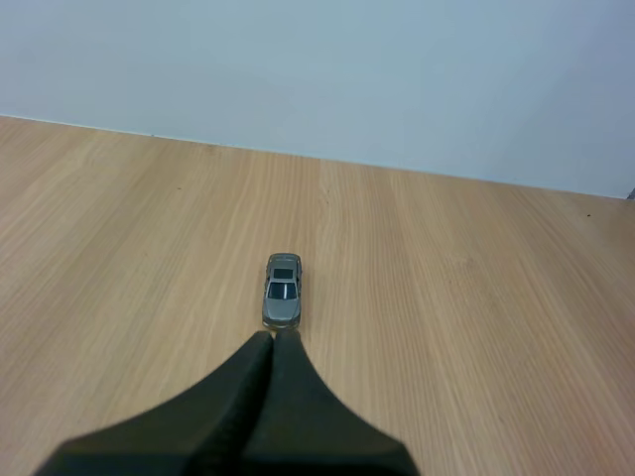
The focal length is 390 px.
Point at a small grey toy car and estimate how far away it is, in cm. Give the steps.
Location: (283, 282)
Edges: (264, 290), (300, 291)
Span in pixels = √((300 − 264)² + (291 − 290)²) = 36 px
True span ≈ 2.5 cm
Depth = focal length × true span / span in pixels = 390 × 2.5 / 36 = 27.1 cm
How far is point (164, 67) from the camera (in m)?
0.41
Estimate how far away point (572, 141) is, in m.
0.45
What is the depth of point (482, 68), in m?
0.40
